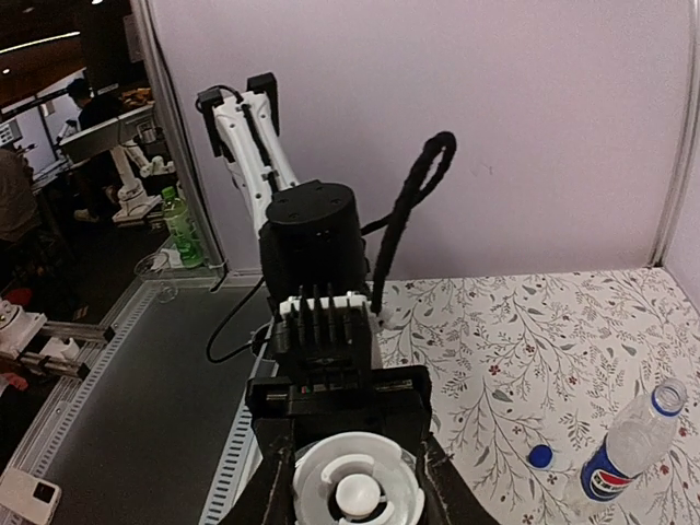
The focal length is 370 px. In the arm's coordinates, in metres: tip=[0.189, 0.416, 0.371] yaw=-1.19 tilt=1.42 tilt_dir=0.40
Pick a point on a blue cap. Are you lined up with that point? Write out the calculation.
Blue cap: at (538, 456)
Where the gripper would land if it went straight down: (356, 451)
Offset right in the picture ≈ 0.189 m
Offset up in the picture ≈ 0.134 m
Picture right, in the arm's axes = (cos(yaw), sin(yaw)) = (cos(-1.19), sin(-1.19)) = (0.372, -0.928)
Picture up, in the arm's axes = (-sin(yaw), cos(yaw)) = (0.928, 0.372)
Move = offset right × picture right + offset up × picture up = 0.189 × (0.372, -0.928) + 0.134 × (0.928, 0.372) = (0.195, -0.126) m
Target = tip + move = (0.189, 0.416) + (0.195, -0.126) = (0.384, 0.290) m
Length of the move = √(0.195² + (-0.126)²) = 0.232 m
Lined up (within 0.02 m)? 0.232 ≥ 0.02, so no
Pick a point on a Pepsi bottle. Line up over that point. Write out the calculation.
Pepsi bottle: at (626, 446)
Where the gripper would land if it went straight down: (356, 451)
Offset right in the picture ≈ 0.210 m
Offset up in the picture ≈ 0.054 m
Picture right, in the arm's axes = (cos(yaw), sin(yaw)) = (cos(-1.19), sin(-1.19)) = (0.372, -0.928)
Picture up, in the arm's axes = (-sin(yaw), cos(yaw)) = (0.928, 0.372)
Move = offset right × picture right + offset up × picture up = 0.210 × (0.372, -0.928) + 0.054 × (0.928, 0.372) = (0.128, -0.175) m
Target = tip + move = (0.189, 0.416) + (0.128, -0.175) = (0.317, 0.241) m
Length of the move = √(0.128² + (-0.175)²) = 0.217 m
Already lined up (within 0.02 m)? 0.217 ≥ 0.02, so no
